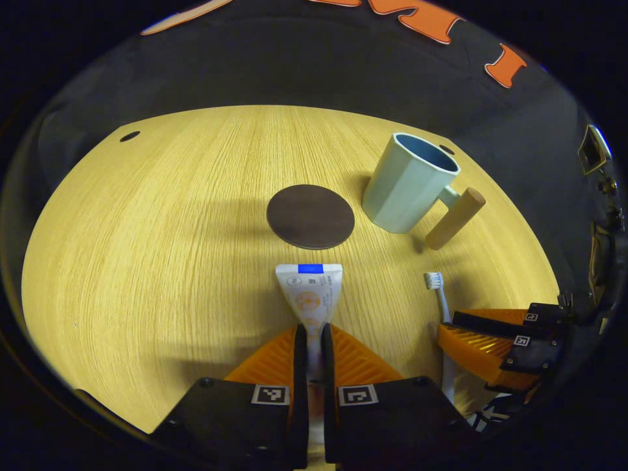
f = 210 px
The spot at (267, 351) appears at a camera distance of 101 mm.
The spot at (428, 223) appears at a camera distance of 243 mm.
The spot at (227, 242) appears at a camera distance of 176 mm.
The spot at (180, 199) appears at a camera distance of 196 mm.
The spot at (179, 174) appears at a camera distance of 221 mm.
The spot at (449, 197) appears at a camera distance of 166 mm.
